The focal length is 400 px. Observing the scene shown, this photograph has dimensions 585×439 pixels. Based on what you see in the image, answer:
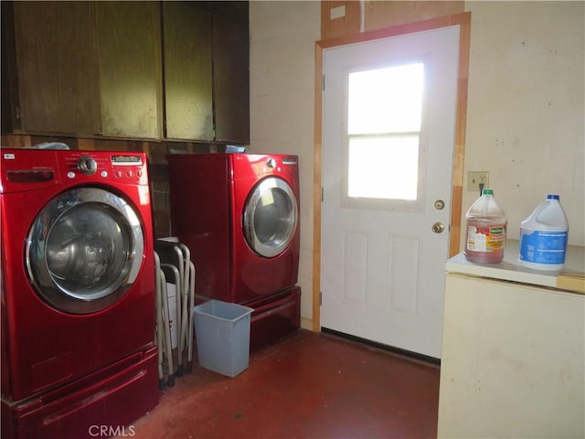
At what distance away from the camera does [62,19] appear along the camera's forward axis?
1.91 meters

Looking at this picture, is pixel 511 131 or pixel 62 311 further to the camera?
pixel 511 131

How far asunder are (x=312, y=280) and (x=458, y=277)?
1618mm

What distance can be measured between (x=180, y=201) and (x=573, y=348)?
2081mm

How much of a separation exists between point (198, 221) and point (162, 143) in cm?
62

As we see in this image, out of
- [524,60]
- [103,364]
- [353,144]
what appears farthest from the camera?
[353,144]

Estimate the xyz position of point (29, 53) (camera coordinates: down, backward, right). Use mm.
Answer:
(-740, -1805, -1172)

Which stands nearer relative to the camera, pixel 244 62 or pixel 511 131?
pixel 511 131

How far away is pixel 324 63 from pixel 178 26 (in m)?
0.94

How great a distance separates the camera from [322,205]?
9.14ft

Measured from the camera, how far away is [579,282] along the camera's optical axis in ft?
3.83

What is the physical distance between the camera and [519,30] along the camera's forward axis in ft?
6.63

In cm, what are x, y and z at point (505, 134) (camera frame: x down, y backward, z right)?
(-44, -211, 111)

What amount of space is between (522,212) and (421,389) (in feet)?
3.54

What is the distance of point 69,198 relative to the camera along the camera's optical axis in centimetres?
152

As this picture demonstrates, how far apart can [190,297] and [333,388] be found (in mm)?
936

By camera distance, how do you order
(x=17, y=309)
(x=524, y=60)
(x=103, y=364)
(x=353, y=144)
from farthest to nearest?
(x=353, y=144), (x=524, y=60), (x=103, y=364), (x=17, y=309)

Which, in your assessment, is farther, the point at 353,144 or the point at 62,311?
the point at 353,144

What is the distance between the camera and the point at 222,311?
2.44 metres

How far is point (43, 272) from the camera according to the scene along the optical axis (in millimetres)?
1456

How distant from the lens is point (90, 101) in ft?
6.71

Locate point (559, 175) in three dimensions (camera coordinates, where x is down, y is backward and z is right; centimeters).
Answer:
(-22, -198, 131)

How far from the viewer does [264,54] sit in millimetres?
2918
